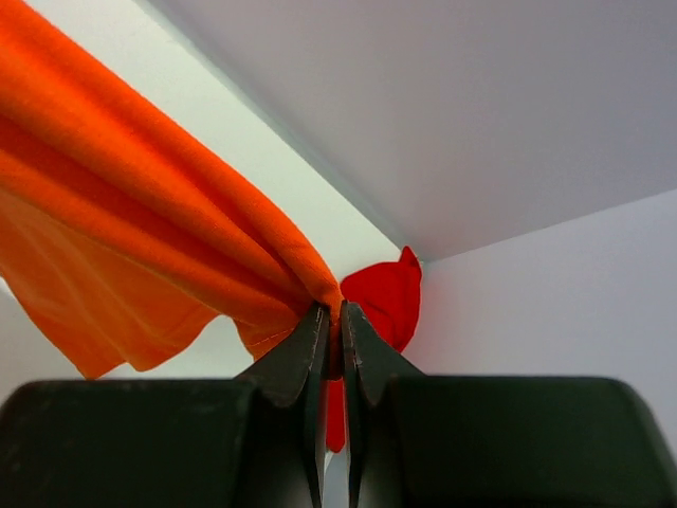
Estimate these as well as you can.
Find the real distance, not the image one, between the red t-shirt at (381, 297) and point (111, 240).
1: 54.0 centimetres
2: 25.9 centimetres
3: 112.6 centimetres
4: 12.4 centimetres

1

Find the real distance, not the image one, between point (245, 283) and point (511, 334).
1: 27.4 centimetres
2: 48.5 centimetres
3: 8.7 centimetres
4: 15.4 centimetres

2

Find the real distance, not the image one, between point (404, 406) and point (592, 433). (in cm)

1.5 centimetres

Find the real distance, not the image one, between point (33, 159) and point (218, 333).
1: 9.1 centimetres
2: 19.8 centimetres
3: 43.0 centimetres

3

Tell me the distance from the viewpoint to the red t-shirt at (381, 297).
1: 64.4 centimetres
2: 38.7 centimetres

1

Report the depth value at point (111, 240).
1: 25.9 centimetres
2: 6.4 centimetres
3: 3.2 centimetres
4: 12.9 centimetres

4

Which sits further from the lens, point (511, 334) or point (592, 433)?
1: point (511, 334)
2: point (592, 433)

1

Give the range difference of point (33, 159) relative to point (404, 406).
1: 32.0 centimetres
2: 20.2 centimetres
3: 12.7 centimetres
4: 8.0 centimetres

4

